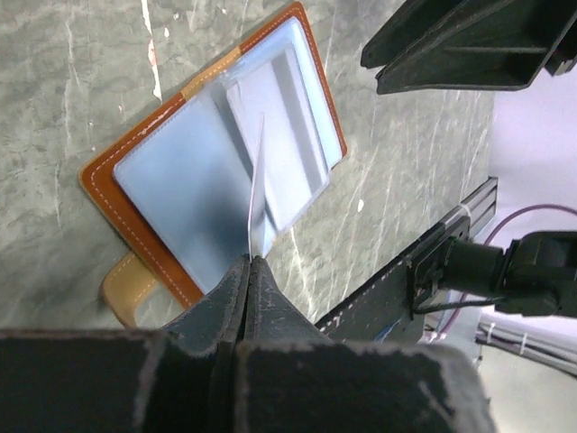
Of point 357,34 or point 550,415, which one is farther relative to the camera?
point 550,415

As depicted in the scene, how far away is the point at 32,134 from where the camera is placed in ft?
0.420

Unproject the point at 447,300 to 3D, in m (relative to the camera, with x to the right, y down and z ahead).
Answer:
(0.201, 0.107, 0.501)

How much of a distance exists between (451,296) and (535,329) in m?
0.340

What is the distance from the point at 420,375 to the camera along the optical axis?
32 millimetres

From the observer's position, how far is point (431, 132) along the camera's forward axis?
420mm

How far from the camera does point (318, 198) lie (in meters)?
0.270

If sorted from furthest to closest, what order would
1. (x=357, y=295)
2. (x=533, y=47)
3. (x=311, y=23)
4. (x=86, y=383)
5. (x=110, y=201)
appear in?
(x=357, y=295)
(x=311, y=23)
(x=533, y=47)
(x=110, y=201)
(x=86, y=383)

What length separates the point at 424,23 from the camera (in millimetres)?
205

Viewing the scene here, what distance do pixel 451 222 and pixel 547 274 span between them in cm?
14.4

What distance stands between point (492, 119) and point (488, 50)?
1.598 ft

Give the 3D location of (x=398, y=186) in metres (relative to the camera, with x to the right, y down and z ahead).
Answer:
(0.103, -0.029, 0.374)

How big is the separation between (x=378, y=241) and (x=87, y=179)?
269 millimetres

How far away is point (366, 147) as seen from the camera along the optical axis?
314 mm

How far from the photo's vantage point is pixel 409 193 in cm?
39.8

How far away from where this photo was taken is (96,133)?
14.5 centimetres

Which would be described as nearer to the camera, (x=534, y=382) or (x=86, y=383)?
(x=86, y=383)
